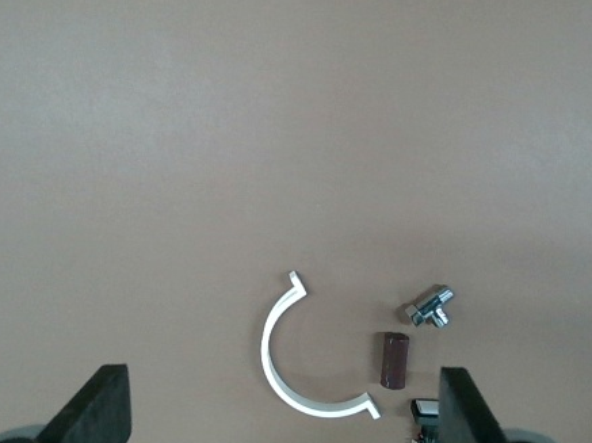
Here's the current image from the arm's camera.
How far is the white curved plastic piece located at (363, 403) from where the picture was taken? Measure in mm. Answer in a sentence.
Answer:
Measured from the camera, the white curved plastic piece located at (363, 403) is 628 mm away.
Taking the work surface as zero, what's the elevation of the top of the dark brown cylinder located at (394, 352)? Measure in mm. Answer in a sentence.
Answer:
Measured up from the work surface, the highest point of the dark brown cylinder located at (394, 352) is at 23 mm.
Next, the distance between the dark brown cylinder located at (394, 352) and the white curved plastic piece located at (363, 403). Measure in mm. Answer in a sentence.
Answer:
The dark brown cylinder located at (394, 352) and the white curved plastic piece located at (363, 403) are 74 mm apart.
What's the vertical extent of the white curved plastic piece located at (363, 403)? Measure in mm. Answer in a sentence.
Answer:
The white curved plastic piece located at (363, 403) stands 20 mm high.
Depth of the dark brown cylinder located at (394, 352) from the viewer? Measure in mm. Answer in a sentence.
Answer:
The estimated depth of the dark brown cylinder located at (394, 352) from the camera is 616 mm.
